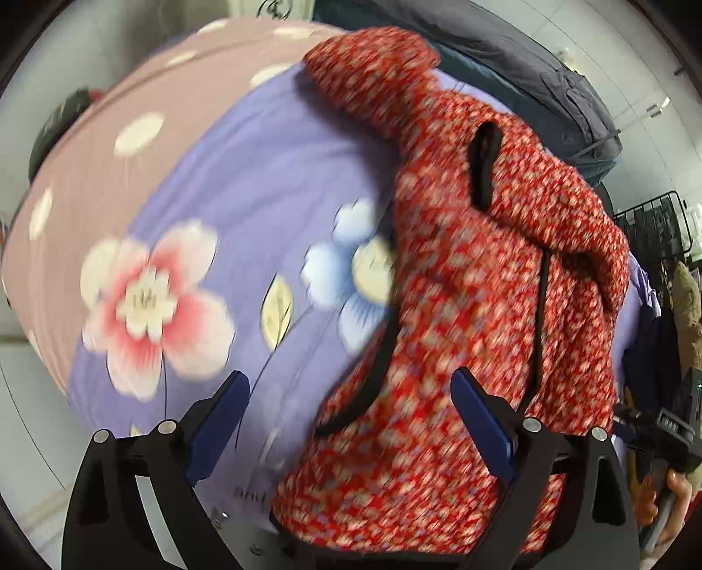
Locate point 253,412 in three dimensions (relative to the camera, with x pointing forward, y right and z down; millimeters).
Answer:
(197, -79, 97)

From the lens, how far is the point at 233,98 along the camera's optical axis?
0.250m

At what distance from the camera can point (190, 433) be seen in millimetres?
65

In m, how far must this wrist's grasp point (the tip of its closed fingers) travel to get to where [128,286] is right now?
0.217

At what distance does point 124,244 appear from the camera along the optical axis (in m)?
0.194

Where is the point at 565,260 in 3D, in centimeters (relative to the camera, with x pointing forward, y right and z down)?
(26.5, 28.1, -4.5)

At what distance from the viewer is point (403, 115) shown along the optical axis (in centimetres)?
21.8

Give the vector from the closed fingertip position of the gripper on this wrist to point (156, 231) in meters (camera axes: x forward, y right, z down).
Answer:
(0.070, -0.181, -0.094)

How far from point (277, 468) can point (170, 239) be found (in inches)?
8.86

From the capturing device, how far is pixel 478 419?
0.085 meters

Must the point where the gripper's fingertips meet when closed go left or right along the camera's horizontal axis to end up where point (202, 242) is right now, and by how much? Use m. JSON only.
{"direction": "left", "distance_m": 0.131}

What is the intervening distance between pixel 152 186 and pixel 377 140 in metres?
0.252

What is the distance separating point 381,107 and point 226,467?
366 mm

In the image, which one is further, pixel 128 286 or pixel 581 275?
pixel 581 275

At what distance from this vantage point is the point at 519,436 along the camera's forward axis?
0.064 m

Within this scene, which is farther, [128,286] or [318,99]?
[318,99]

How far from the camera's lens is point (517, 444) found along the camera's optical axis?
2.44 inches

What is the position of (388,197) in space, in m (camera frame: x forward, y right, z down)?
(0.255, 0.039, -0.097)

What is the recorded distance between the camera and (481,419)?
0.082m

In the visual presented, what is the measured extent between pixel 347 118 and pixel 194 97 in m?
0.213

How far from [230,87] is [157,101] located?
0.370 feet

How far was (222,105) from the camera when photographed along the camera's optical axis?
0.245 metres

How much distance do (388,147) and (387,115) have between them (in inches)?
1.70
